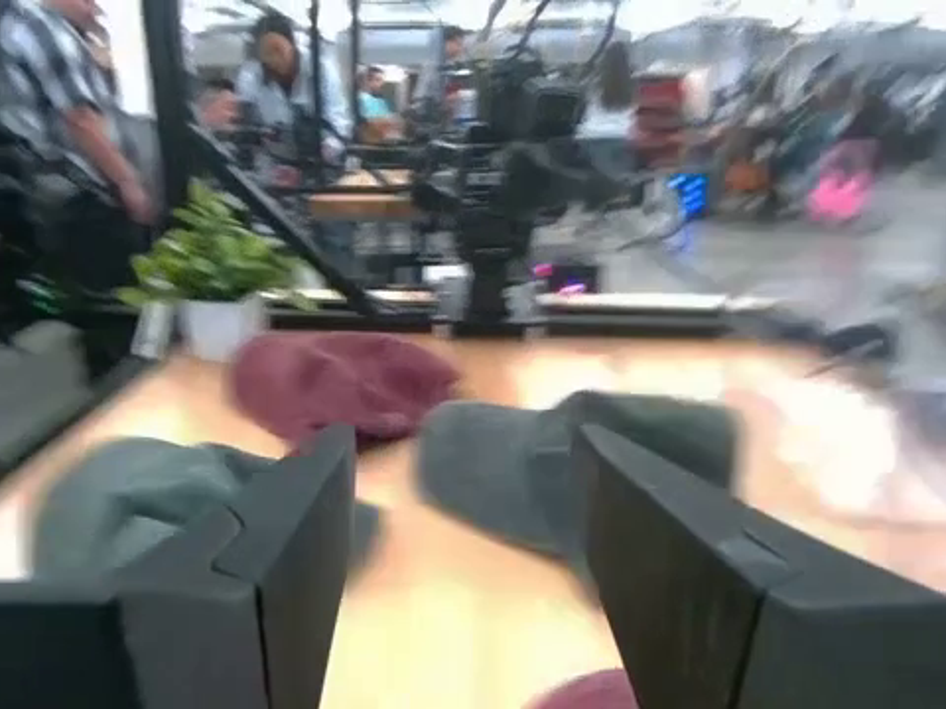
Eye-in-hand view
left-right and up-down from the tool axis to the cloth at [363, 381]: Left: 47 mm and down: 148 mm
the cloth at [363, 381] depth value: 526 mm
